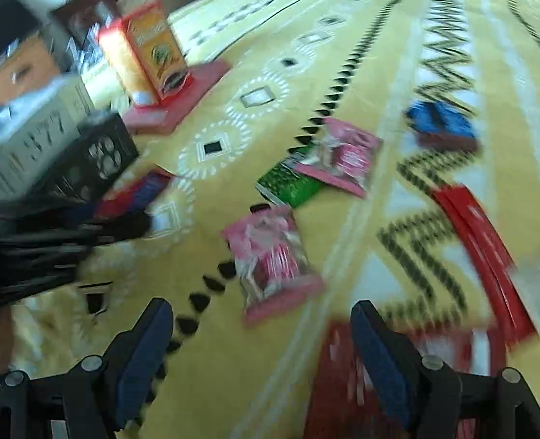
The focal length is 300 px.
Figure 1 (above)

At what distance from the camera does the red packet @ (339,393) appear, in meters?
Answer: 0.133 meters.
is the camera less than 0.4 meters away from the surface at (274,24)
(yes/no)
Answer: No.
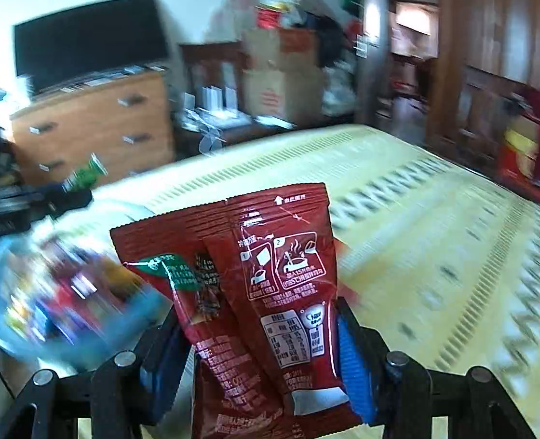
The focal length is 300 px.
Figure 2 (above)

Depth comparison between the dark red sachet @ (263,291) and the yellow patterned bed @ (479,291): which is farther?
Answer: The yellow patterned bed.
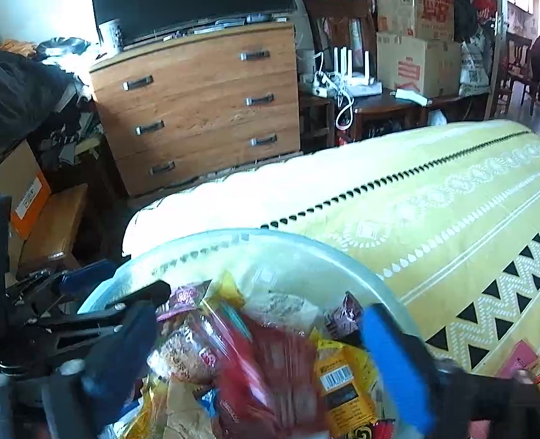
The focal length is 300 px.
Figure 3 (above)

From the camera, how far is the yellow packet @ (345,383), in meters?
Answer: 0.208 meters.
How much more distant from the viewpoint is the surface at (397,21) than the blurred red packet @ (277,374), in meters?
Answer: 0.978 meters.
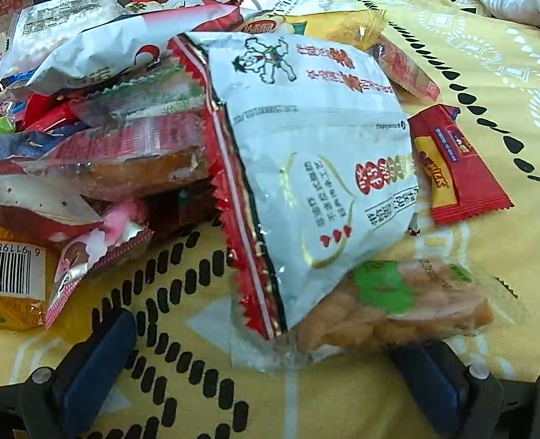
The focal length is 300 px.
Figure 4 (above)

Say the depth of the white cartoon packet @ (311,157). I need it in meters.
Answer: 0.077 meters.
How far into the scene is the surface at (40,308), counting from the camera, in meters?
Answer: 0.097 meters.
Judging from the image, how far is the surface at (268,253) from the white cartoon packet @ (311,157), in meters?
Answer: 0.028 meters.
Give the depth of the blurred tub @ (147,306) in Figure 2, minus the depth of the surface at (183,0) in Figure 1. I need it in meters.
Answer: -1.068 meters.
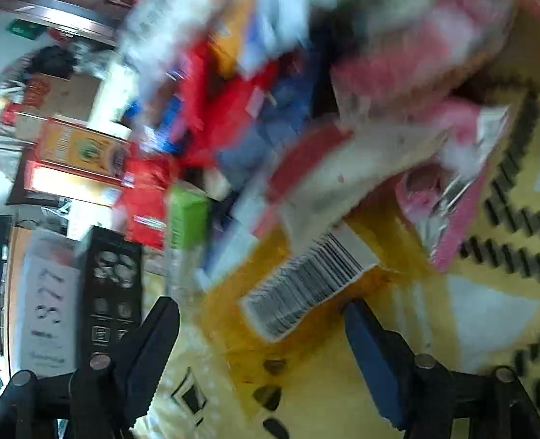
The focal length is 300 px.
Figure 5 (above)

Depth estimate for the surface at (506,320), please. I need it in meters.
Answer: 0.087 meters.
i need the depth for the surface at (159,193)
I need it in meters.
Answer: 0.248 meters.
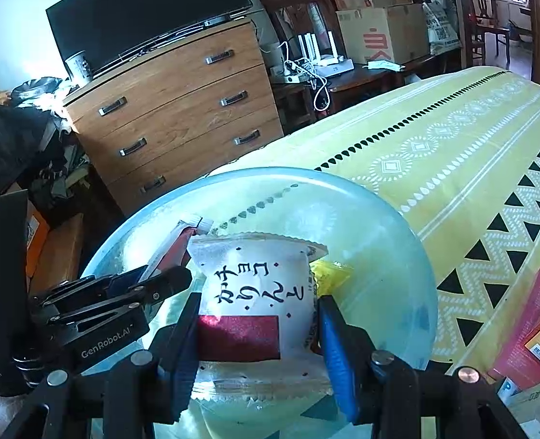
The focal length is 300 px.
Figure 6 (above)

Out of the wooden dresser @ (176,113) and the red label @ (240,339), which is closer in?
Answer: The red label.
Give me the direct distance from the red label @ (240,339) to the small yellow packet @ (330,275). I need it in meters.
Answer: 0.245 meters.
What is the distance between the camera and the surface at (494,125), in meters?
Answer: 0.527 meters.
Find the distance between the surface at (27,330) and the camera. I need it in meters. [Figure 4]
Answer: 0.095 meters.
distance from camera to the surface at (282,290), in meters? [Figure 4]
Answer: 0.071 meters.
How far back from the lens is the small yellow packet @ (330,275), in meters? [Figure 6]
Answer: 0.332 meters.
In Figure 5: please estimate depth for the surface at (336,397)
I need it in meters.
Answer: 0.129 meters.
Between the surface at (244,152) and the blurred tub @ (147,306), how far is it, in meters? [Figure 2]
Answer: 0.748 meters.
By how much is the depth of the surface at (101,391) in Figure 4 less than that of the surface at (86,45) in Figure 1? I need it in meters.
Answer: 1.197 meters.
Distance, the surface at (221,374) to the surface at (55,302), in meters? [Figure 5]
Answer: 0.197 meters.
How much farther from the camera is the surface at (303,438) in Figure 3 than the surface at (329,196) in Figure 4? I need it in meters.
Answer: 0.079 meters.
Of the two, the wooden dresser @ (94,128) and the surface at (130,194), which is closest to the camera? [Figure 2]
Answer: The surface at (130,194).
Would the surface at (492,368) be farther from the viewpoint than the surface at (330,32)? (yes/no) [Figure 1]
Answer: No.
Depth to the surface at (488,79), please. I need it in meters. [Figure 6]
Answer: 0.717 meters.
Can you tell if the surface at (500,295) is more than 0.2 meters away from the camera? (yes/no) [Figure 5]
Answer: No.
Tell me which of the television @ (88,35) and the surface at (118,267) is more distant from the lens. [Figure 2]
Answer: The television @ (88,35).
